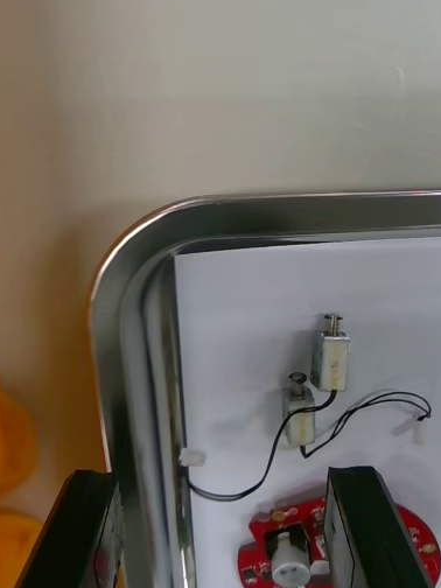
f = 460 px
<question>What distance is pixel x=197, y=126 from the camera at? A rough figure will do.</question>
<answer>About 6 in.</answer>
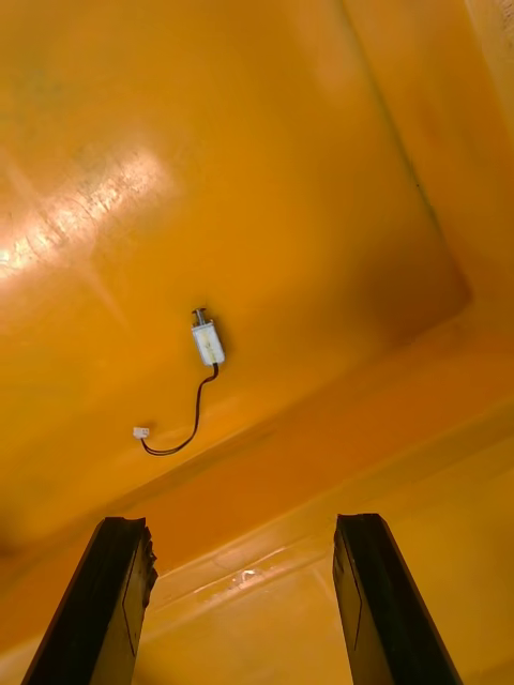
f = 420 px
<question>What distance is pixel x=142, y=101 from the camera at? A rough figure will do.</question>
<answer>About 7 in.</answer>
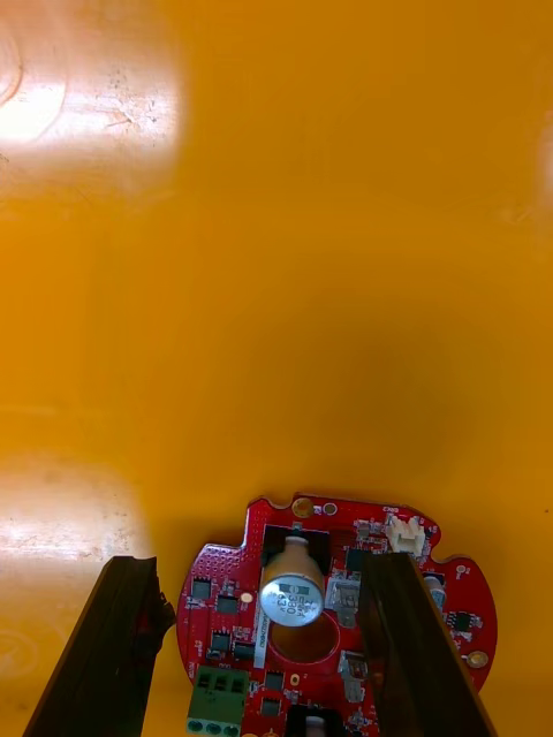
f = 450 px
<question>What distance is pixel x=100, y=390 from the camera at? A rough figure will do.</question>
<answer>About 4 in.</answer>
